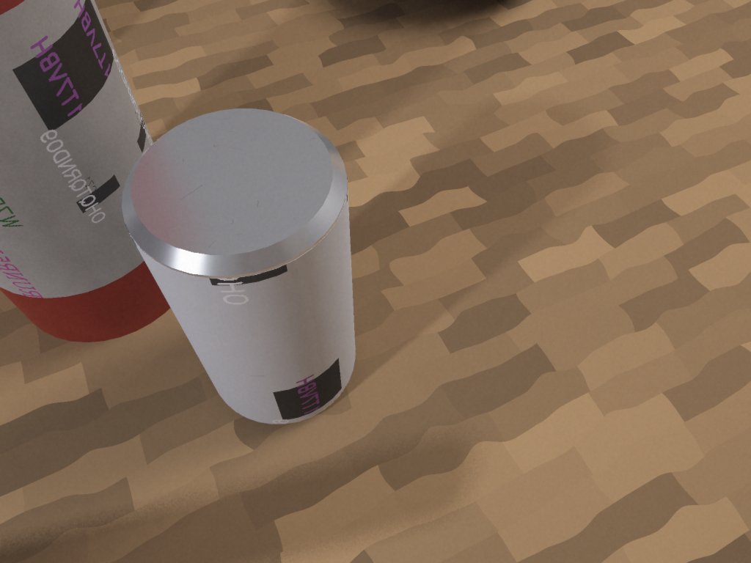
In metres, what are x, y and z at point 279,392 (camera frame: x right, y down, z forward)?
(-0.036, 0.042, 0.221)

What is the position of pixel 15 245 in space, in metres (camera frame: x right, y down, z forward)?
(-0.131, -0.013, 0.212)

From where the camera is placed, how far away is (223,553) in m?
0.225

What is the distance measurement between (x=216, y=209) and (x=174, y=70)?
0.888ft

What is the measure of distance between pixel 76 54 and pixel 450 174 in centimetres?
20.7

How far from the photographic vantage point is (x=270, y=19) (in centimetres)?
42.0

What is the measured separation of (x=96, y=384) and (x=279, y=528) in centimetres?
10.8

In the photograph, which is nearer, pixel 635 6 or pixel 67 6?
pixel 67 6

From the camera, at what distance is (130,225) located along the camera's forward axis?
0.162m

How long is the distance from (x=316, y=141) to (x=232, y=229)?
40 millimetres

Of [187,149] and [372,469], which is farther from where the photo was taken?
[372,469]

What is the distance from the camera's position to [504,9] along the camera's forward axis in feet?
1.409

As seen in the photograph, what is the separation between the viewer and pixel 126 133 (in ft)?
0.710

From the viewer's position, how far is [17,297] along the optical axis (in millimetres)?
246

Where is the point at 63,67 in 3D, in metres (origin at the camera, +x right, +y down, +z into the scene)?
(-0.096, -0.066, 0.179)

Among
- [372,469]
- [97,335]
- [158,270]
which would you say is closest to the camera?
[158,270]

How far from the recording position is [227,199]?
0.538 feet

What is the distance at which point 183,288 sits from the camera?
6.44 inches

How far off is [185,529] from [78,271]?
0.111 meters

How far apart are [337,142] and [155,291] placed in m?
0.144

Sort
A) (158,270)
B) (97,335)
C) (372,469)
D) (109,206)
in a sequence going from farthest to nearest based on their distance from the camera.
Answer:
(97,335) > (372,469) > (109,206) > (158,270)

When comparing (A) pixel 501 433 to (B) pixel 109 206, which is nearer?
(B) pixel 109 206

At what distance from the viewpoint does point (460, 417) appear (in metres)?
0.256
